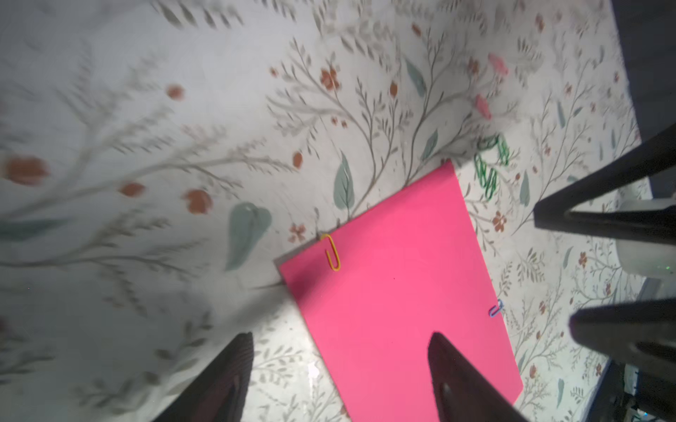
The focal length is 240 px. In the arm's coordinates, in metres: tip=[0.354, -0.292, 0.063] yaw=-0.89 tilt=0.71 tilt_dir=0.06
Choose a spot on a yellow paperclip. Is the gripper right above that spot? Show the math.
Yellow paperclip: pixel (336, 268)
Where the gripper would land: (305, 314)
Error right in the image ≈ 0.018 m
Error up in the image ≈ 0.023 m
Image right, in the arm's axes = (cos(yaw), sin(yaw)) = (cos(-0.89), sin(-0.89)) = (0.629, -0.777)
Image up, in the arm's axes = (-sin(yaw), cos(yaw)) = (0.777, 0.629)
Move = error right · image right + error up · image up = 0.018 · (0.629, -0.777) + 0.023 · (0.777, 0.629) = (0.029, 0.000) m
New position = tip + move = (0.354, -0.292) + (0.029, 0.000) = (0.383, -0.292) m
Length of the move = √(0.029² + 0.000²) = 0.029 m
Lined up (within 0.02 m)? 0.029 ≥ 0.02, so no
